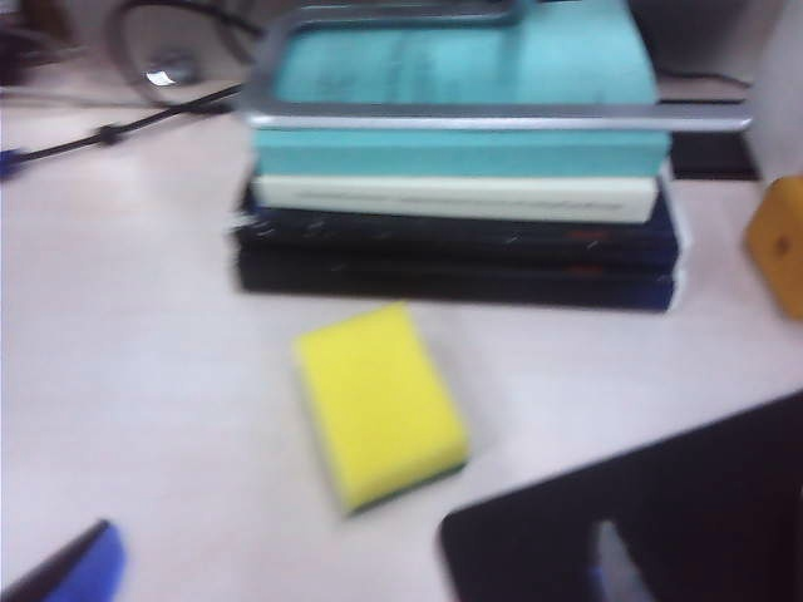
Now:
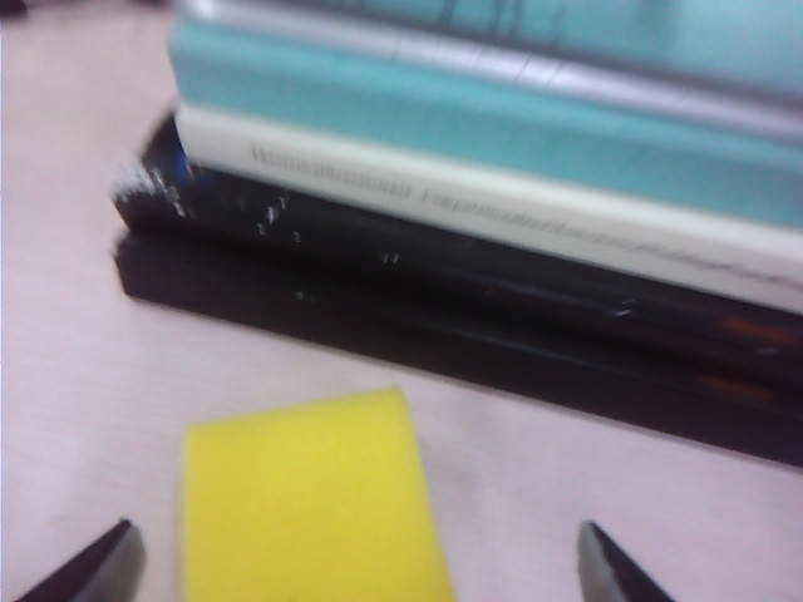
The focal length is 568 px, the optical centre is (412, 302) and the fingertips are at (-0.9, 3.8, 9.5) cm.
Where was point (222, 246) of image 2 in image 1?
[292, 248]
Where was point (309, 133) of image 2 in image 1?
[329, 177]
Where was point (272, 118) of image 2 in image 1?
[309, 172]
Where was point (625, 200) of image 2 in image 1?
[501, 179]
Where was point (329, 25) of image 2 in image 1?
[331, 118]
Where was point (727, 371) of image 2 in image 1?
[576, 261]
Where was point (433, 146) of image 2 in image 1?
[396, 170]
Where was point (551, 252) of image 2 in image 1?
[467, 216]
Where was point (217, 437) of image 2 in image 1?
[315, 336]
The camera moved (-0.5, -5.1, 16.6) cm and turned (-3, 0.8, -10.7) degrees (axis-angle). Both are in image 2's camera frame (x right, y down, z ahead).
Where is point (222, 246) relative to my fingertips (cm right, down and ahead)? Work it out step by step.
Same point in image 1: (292, 248)
Lens distortion: small
Corrected for the turn = (292, 248) rotated by (3, -0.8, 10.7) degrees = (298, 195)
Disparity in x = 298 − 222 = 76 px
Pixels from centre = 298 − 412 = -114 px
Depth = (focal length × move right − pixels from centre × move ahead) / disparity = (568 × (-0.5) − (-114) × 16.6) / 76 = (-284 − (-1892.4)) / 76 = 1608.4 / 76 = 21.2 cm
Right of the camera = (x − centre x) × depth / focal length = (222 − 412) × 21.2 / 568 = -7.1 cm
Down from the camera = (y − centre y) × depth / focal length = (246 − 302) × 21.2 / 568 = -2.1 cm
Offset = (right, down, depth) − fingertips = (-7.1, -2.1, 21.2) − (-0.9, 3.8, 9.5) = (-6.2, -5.9, 11.7) cm
Would the fingertips close on that exact spot? no
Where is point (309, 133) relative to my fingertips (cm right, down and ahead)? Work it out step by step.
Same point in image 1: (329, 177)
Lens distortion: small
Corrected for the turn = (329, 177) rotated by (3, -0.8, 10.7) degrees = (348, 131)
Disparity in x = 348 − 309 = 39 px
Pixels from centre = 348 − 412 = -64 px
Depth = (focal length × move right − pixels from centre × move ahead) / disparity = (568 × (-0.5) − (-64) × 16.6) / 39 = (-284 − (-1062.4)) / 39 = 778.4 / 39 = 20.0 cm
Right of the camera = (x − centre x) × depth / focal length = (309 − 412) × 20.0 / 568 = -3.6 cm
Down from the camera = (y − centre y) × depth / focal length = (133 − 302) × 20.0 / 568 = -6.0 cm
Offset = (right, down, depth) − fingertips = (-3.6, -6.0, 20.0) − (-0.9, 3.8, 9.5) = (-2.7, -9.8, 10.5) cm
Would the fingertips close on that exact spot? no
